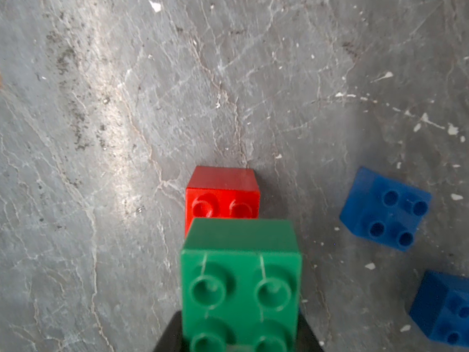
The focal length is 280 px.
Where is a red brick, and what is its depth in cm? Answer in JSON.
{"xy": [223, 185], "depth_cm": 12.5}
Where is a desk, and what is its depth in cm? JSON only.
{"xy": [72, 130], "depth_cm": 15.0}
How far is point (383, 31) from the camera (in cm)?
14.3
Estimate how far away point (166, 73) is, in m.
0.145
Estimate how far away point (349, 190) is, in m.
0.160
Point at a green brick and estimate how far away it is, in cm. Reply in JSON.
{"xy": [240, 262], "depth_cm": 6.9}
